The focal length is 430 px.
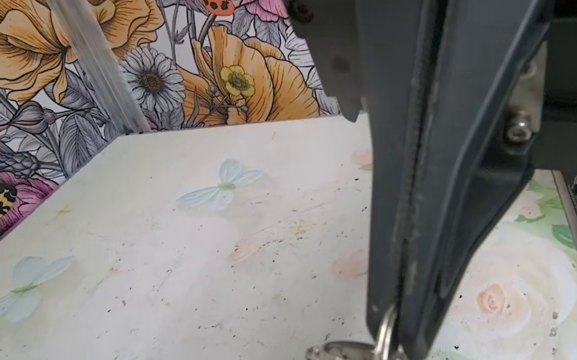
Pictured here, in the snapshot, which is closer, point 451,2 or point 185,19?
point 451,2

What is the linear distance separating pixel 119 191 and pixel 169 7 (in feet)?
0.997

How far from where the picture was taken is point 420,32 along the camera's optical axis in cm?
9.0

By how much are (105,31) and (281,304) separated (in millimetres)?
634

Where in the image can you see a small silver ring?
(385,346)

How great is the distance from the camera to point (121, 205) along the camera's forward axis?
0.644 metres

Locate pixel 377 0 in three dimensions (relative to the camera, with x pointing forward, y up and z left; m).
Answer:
(0.099, 0.039, -0.021)

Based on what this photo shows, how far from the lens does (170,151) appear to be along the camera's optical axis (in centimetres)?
74.0

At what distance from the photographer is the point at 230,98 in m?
0.832

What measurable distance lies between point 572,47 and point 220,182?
0.545m

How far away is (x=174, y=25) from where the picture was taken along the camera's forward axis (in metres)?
0.788

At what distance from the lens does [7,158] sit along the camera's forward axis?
72.4 centimetres

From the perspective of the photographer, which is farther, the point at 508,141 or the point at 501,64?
the point at 508,141

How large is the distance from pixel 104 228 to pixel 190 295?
0.688ft

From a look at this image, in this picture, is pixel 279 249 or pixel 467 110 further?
pixel 279 249

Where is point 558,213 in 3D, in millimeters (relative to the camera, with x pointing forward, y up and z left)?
(382, -31, -271)

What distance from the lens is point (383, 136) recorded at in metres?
0.086

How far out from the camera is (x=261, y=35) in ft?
2.445
